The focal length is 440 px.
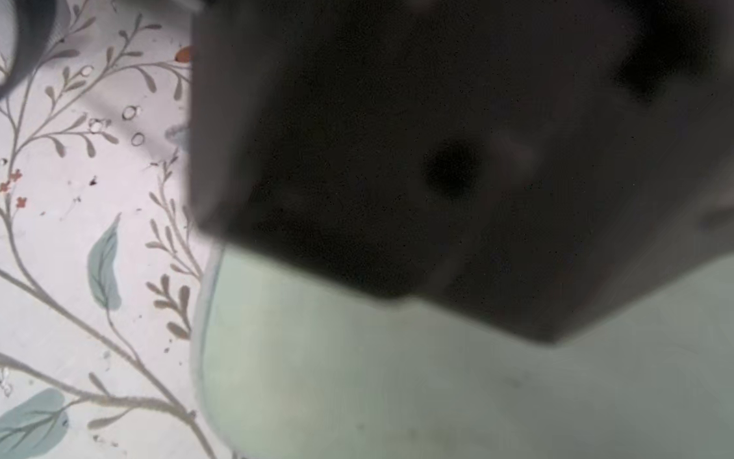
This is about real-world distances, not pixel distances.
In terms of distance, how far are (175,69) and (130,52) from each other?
22 mm

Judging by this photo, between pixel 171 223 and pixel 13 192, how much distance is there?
0.200 ft

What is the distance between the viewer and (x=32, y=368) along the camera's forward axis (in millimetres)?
109

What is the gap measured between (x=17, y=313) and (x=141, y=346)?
0.139ft

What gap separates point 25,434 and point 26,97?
11.3cm

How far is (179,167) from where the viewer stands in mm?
133

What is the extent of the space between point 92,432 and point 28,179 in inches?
3.29

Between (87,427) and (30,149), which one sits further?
(30,149)

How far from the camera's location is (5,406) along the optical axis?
0.346ft

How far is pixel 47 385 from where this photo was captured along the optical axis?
0.354ft

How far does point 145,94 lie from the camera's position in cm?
14.3

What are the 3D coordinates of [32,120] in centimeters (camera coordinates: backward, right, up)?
(-13.8, -12.3, 3.8)

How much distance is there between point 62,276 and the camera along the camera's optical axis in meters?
0.12

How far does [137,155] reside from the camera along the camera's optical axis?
134mm

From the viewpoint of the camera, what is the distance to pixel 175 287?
4.70 inches

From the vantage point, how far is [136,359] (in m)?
0.11

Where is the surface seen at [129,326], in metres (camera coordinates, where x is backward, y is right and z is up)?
(-0.115, -0.068, -0.026)

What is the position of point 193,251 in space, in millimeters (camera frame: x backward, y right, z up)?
(-124, -52, -6)

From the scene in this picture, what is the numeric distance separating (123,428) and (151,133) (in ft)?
0.28

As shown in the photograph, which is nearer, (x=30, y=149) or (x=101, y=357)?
(x=101, y=357)

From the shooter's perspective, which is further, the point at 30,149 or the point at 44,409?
the point at 30,149
